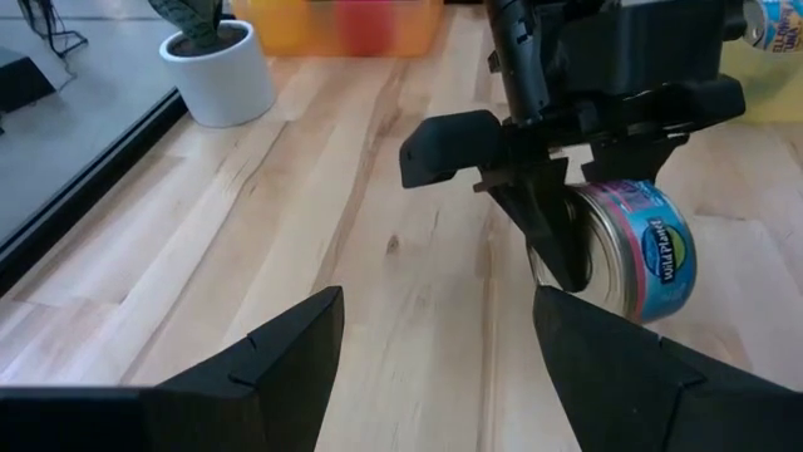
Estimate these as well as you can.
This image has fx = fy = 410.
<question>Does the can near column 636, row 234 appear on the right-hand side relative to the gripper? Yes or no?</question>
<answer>Yes</answer>
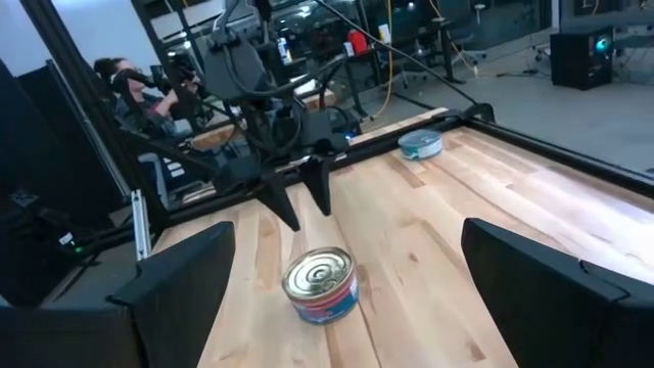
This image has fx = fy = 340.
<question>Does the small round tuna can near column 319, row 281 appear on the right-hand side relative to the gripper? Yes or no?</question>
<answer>No</answer>
